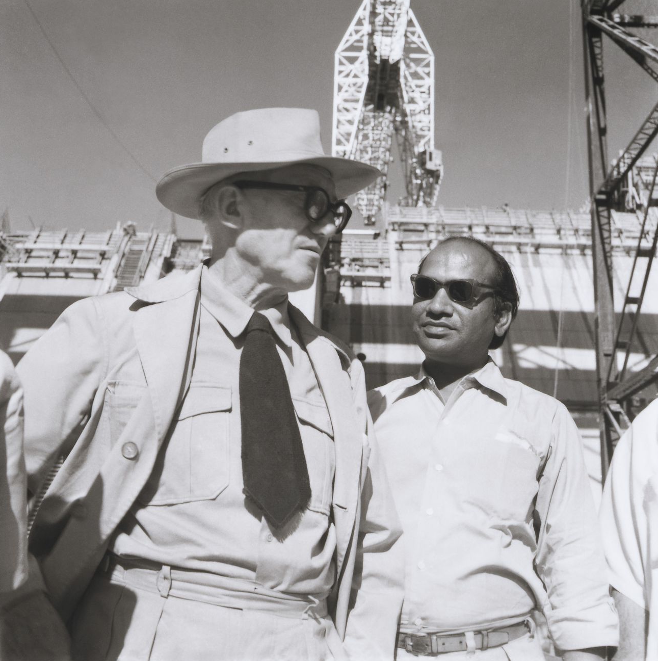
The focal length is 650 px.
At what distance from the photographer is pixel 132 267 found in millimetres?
17529

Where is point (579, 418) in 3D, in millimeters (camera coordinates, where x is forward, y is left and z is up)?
(15746, -6006, -2097)

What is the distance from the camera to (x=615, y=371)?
12687mm

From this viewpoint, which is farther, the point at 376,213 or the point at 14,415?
the point at 376,213

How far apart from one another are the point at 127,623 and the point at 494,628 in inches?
49.4

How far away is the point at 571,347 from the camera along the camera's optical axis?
1686 centimetres

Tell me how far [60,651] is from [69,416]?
0.68 m

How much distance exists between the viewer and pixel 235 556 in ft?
6.48

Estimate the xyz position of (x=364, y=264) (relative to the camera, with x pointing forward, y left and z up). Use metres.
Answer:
(17.71, -0.97, 1.79)

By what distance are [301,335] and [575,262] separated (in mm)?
17798

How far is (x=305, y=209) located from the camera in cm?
233

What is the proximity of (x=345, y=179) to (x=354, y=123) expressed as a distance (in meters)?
20.0

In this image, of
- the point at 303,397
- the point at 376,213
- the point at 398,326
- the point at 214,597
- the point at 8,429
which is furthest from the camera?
the point at 376,213

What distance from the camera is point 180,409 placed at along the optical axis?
7.05ft

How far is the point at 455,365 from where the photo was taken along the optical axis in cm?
280

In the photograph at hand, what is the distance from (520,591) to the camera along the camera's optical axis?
239 cm

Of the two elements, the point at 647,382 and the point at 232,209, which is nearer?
the point at 232,209

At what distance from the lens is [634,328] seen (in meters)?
11.1

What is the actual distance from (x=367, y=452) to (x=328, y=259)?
10.8 metres

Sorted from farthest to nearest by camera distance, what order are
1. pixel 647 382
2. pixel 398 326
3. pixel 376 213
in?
pixel 376 213 > pixel 398 326 > pixel 647 382

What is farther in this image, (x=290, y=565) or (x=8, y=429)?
(x=290, y=565)

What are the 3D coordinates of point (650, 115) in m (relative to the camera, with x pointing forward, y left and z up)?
(10.38, -5.10, 3.41)

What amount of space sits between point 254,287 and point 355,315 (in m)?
14.5
